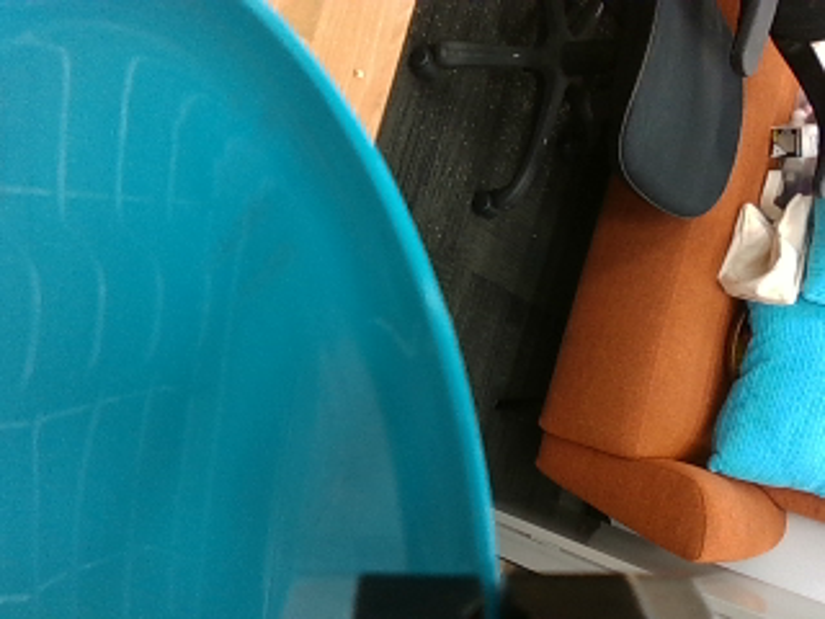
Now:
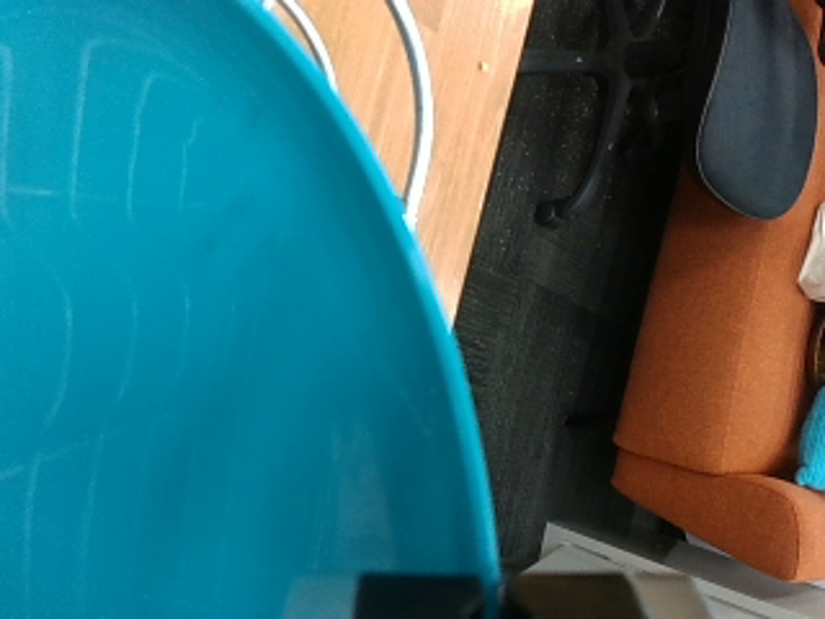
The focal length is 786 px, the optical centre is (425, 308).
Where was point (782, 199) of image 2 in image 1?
[703, 199]
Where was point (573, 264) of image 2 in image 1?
[508, 253]
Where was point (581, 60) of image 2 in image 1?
[518, 56]
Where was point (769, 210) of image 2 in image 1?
[691, 208]
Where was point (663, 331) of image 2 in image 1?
[590, 321]
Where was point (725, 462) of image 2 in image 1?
[640, 447]
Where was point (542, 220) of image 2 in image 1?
[479, 209]
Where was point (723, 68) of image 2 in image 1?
[647, 71]
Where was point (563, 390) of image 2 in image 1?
[494, 375]
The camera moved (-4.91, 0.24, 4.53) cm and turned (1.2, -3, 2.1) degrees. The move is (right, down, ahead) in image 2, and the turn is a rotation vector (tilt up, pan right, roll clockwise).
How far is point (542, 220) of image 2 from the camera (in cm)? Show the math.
Same point in image 1: (479, 209)
Lens distortion: small
Without the rotation = (479, 209) rotated by (-1.2, 3, -2.1) degrees = (517, 223)
Parallax in x = 517 - 542 = -25 px
Pixels from centre = 517 - 425 = 92 px
Depth = (focal length × move right - pixels from centre × move ahead) / parallax = (786 × (-4.91) - 92 × 4.53) / (-25) = (-3859.26 - 416.76) / (-25) = -4276.02 / (-25) = 171.0 cm
